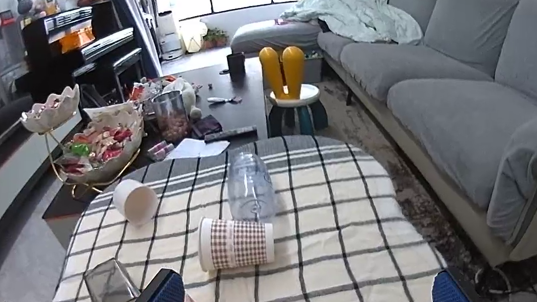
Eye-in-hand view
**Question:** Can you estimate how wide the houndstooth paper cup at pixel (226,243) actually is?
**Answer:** My estimate is 5.8 cm.

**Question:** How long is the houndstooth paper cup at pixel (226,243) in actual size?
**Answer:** About 9.2 cm, I think.

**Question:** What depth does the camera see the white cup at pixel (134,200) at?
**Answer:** Roughly 44.7 cm.

